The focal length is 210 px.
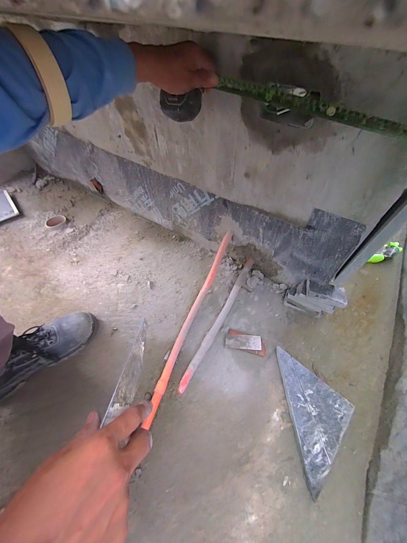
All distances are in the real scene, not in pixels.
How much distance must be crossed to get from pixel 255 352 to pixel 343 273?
31.4 centimetres

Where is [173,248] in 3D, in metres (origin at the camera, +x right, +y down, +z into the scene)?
(-0.119, -0.092, 0.813)

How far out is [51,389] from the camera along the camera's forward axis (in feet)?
1.751

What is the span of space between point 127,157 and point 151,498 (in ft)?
3.008

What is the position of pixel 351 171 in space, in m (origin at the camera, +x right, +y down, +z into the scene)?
(0.282, -0.191, 0.393)

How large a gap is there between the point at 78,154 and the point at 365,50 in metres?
0.978

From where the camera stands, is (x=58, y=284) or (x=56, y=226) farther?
(x=56, y=226)

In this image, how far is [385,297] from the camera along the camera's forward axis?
71.7 centimetres

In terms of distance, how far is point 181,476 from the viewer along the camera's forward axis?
1.440ft

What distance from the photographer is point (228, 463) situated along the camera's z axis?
0.450m

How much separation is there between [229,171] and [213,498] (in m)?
0.733

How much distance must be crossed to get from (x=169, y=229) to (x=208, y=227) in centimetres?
20.8

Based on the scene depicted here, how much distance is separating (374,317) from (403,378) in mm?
213

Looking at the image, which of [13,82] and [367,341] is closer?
[13,82]

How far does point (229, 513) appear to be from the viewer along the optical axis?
40.8 cm

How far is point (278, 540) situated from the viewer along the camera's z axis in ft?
1.275

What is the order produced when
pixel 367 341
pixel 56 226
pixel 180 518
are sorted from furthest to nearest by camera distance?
pixel 56 226 > pixel 367 341 > pixel 180 518

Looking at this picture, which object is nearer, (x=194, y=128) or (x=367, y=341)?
(x=194, y=128)

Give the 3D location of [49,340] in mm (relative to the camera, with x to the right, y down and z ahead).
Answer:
(-393, 176, 527)

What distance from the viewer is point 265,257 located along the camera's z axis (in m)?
0.659

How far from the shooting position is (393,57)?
0.278 metres

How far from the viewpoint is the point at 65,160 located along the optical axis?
0.957 metres

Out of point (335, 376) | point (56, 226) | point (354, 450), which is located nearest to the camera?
point (354, 450)
